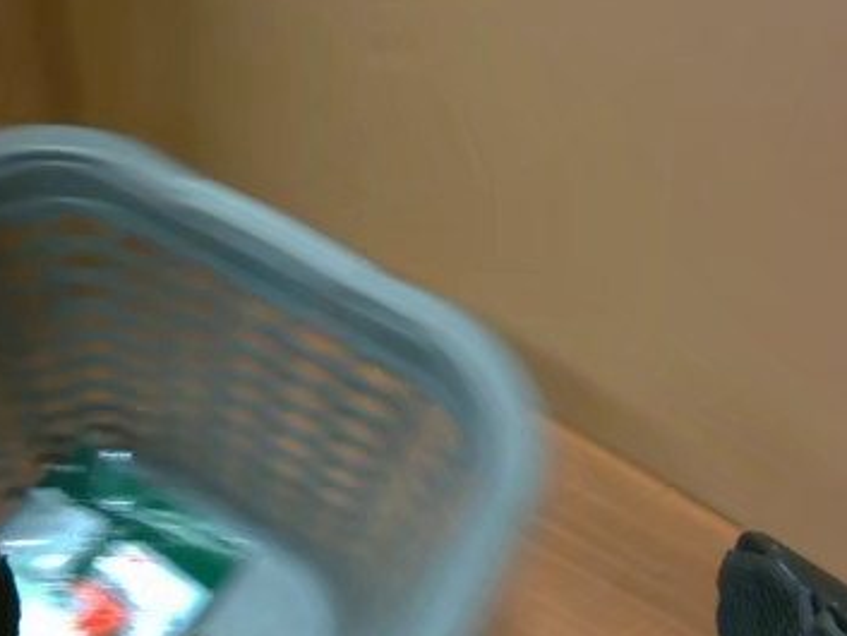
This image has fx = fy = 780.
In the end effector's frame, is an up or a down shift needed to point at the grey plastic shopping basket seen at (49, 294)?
down
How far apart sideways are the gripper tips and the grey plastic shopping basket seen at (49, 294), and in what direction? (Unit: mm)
172 mm left
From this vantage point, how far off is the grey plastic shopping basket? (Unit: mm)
418 mm
